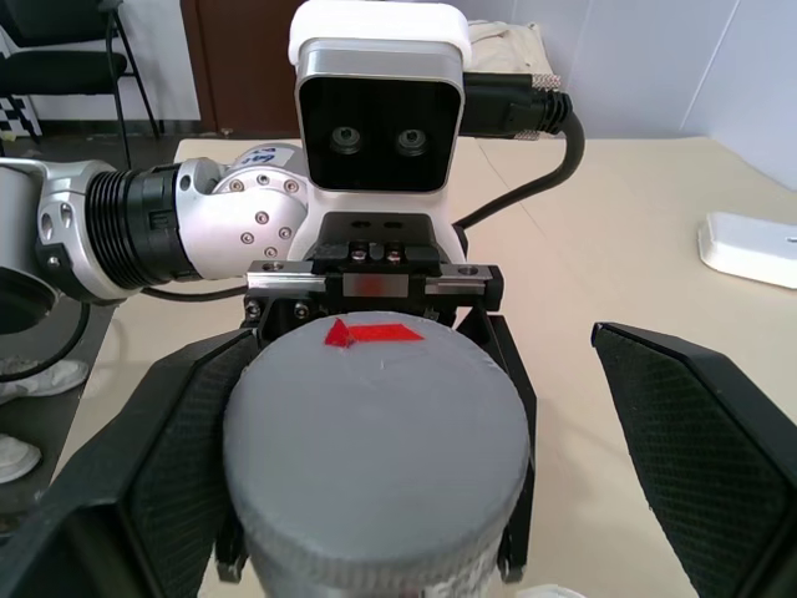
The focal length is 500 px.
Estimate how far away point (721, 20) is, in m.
0.783
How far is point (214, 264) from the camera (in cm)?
22.6
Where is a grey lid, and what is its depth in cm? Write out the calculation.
Position in the image: (377, 455)
Endpoints: (224, 451), (528, 451)
Size in the image = 528 − 224 = 304 px
Actual size ≈ 4.6 cm
Distance = focal length × actual size ÷ size in the image = 500 × 4.6 ÷ 304 = 7.6 cm
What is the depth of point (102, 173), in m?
0.230
